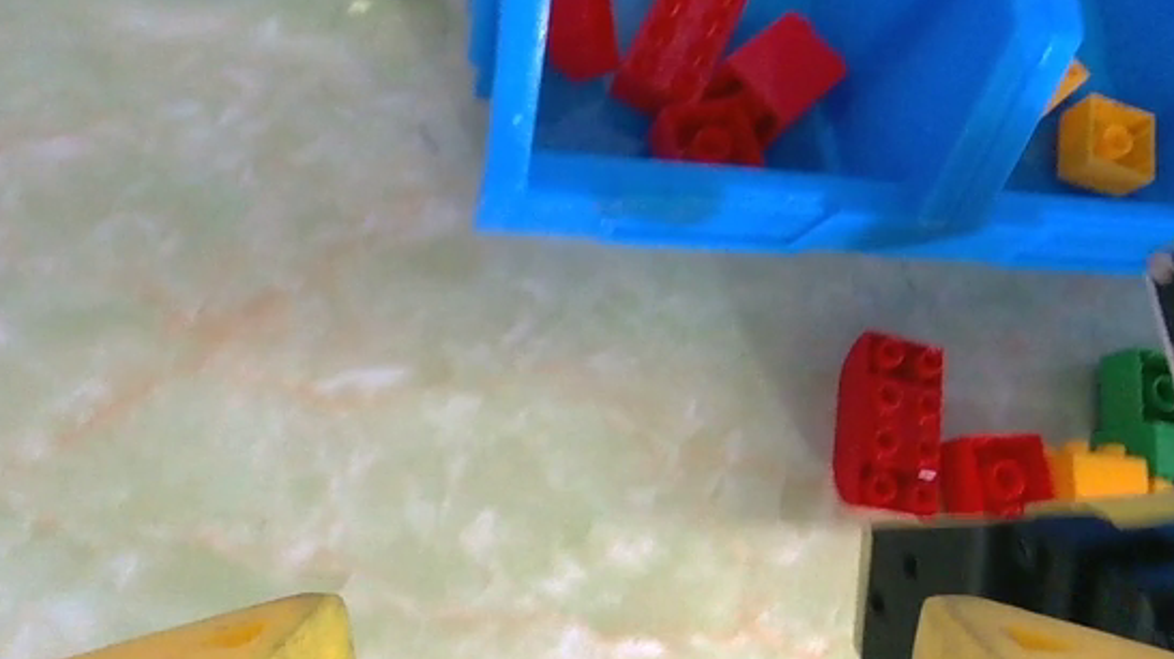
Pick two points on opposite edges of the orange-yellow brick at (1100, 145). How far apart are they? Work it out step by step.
Real size ~ 3.9 cm
Edges: (1059, 145), (1155, 145)
Size in the image = 1155 - 1059 = 96 px
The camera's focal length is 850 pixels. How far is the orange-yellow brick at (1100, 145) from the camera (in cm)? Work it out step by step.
Depth = focal length * real size / size in the image = 850 * 3.9 / 96 = 34.5 cm
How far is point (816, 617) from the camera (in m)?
0.289
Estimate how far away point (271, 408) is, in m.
0.263
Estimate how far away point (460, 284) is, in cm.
28.9
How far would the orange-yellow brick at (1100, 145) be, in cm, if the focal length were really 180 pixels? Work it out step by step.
Depth = focal length * real size / size in the image = 180 * 3.9 / 96 = 7.3 cm
